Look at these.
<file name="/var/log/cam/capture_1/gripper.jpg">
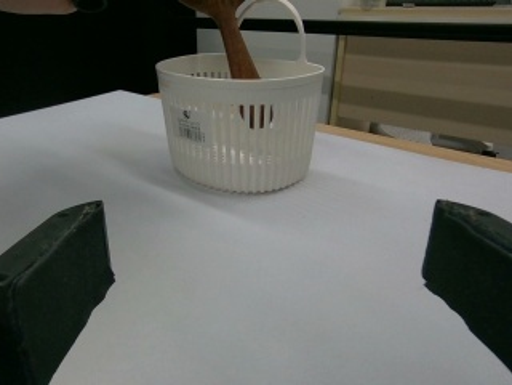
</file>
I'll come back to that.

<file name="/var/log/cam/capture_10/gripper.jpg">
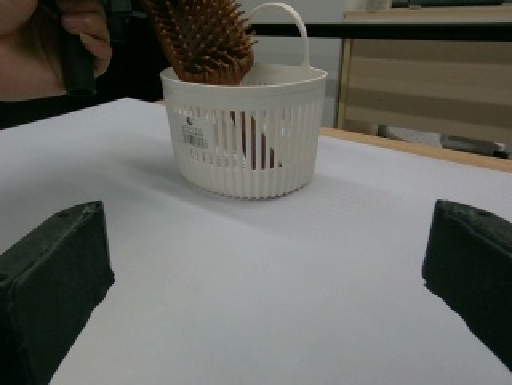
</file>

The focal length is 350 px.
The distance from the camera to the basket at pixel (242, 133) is 0.283 m.
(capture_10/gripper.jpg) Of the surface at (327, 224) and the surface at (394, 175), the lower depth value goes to the surface at (327, 224).
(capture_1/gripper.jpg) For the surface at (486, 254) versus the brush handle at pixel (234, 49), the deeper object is the brush handle at pixel (234, 49).
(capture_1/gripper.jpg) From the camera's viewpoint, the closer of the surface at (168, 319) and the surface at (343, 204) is the surface at (168, 319).
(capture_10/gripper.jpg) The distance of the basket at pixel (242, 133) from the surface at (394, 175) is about 0.172 m.
